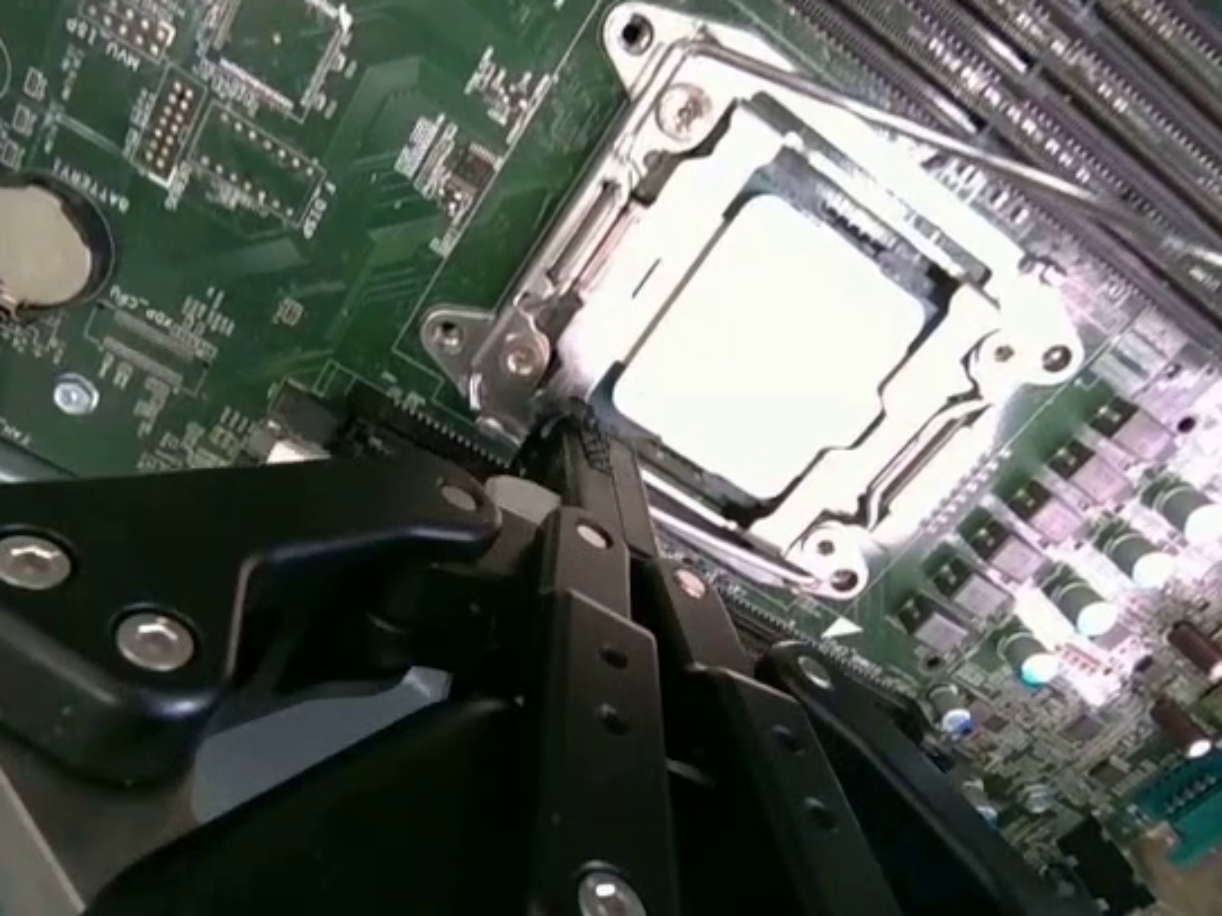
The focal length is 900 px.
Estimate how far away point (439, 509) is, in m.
0.11
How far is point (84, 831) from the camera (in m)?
0.07
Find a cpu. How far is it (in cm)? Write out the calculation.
Position in the image: (791, 338)
Endpoints: (698, 464), (854, 246)
Apparent span = sqrt((854 - 698)^2 + (464 - 246)^2) = 268 px
Physical span ≈ 4.4 cm
Distance from the camera = focal length * physical span / apparent span = 900 * 4.4 / 268 = 14.8 cm
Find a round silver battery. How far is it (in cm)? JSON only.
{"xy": [32, 246], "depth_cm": 14.6}
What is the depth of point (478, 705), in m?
0.09
